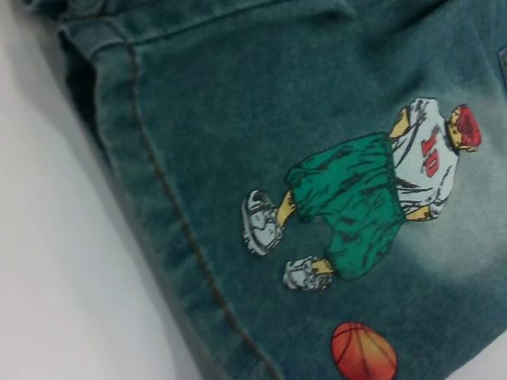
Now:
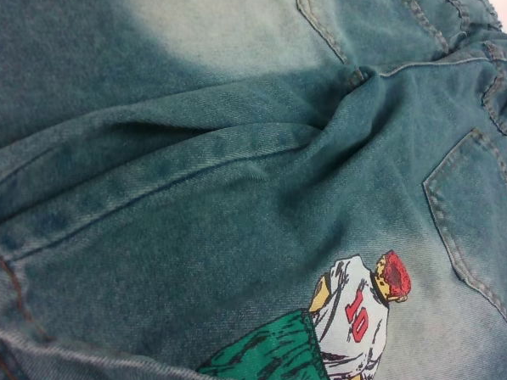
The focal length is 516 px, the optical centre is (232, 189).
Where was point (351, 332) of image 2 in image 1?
[424, 165]
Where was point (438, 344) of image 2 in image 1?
[502, 198]
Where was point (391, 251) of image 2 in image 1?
[466, 105]
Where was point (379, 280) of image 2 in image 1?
[452, 128]
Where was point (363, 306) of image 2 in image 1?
[435, 148]
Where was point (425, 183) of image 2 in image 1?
[500, 53]
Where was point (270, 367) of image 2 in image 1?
[350, 181]
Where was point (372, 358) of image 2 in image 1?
[439, 197]
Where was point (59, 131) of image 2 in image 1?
out of view
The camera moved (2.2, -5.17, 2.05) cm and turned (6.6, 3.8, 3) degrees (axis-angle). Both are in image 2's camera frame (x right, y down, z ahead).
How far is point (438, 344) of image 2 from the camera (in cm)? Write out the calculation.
In image 1: (502, 198)
Lens distortion: small
Corrected for the turn = (502, 198) rotated by (-6.6, -3.8, -3) degrees = (463, 244)
Shift in y = 244 - 344 = -100 px
Pixels from centre = 244 - 189 = 55 px
Depth = (focal length * move down - pixels from centre * move ahead) / shift = (516 * (-5.17) - 55 * 2.05) / (-100) = (-2667.72 - 112.75) / (-100) = -2780.47 / (-100) = 27.8 cm
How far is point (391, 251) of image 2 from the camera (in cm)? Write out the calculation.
In image 1: (466, 105)
Lens distortion: small
Corrected for the turn = (466, 105) rotated by (-6.6, -3.8, -3) degrees = (420, 156)
Shift in y = 156 - 251 = -95 px
Pixels from centre = 156 - 189 = -33 px
Depth = (focal length * move down - pixels from centre * move ahead) / shift = (516 * (-5.17) - (-33) * 2.05) / (-95) = (-2667.72 - (-67.65)) / (-95) = -2600.07 / (-95) = 27.4 cm
